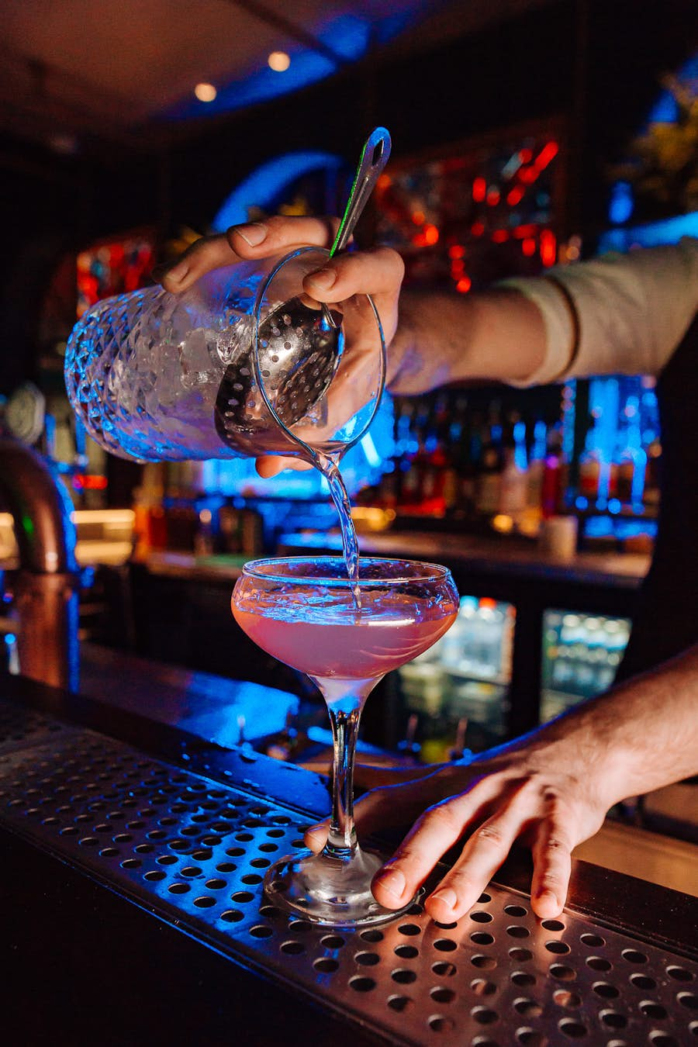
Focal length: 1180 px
* **the coupe glass distance from viewpoint:** 54.4 centimetres.
* **3D distance between the coupe glass @ (345, 678) and the glass foot @ (329, 889):** 9.5 centimetres.
* **the glass foot depth:** 49.8 centimetres.
* **the spot at (161, 342) distance to camera:** 60.1 centimetres.
